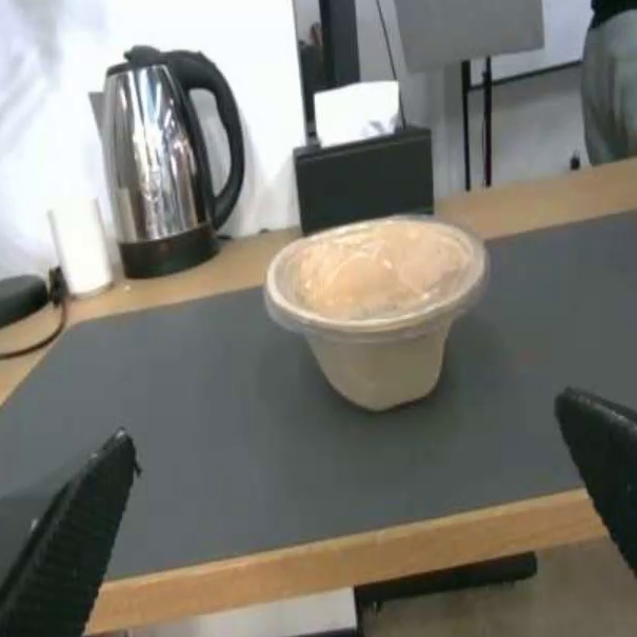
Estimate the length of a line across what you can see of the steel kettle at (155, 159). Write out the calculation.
Real size ≈ 19.6 cm
Opposite edges: (105, 166), (243, 148)
Size in the image = √((243 - 105)² + (166 - 148)²) = 139 px
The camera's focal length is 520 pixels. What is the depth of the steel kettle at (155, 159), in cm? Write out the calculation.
Distance = focal length × real size / size in the image = 520 × 19.6 / 139 = 73.3 cm
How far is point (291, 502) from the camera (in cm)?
26.9
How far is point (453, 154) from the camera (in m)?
2.742
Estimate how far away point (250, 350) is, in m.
0.450
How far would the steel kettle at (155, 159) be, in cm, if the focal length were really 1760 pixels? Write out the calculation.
Distance = focal length × real size / size in the image = 1760 × 19.6 / 139 = 248.2 cm
